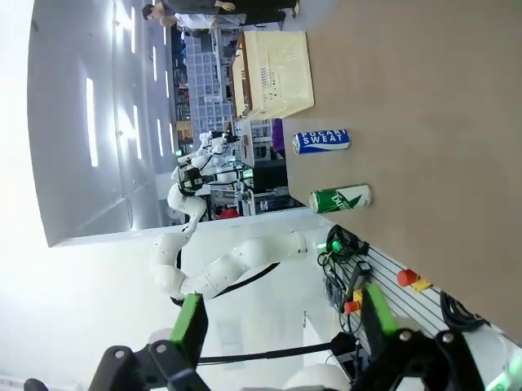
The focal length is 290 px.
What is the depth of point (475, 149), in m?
0.326
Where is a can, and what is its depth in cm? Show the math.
Position in the image: (323, 140)
Edges: (292, 144), (349, 138)
Size in the image = √((349 - 292)² + (144 - 138)²) = 57 px
Physical size ≈ 14.1 cm
Distance from the camera = focal length · physical size / size in the image = 290 · 14.1 / 57 = 71.7 cm
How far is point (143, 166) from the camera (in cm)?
471.3
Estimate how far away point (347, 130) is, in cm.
69.9
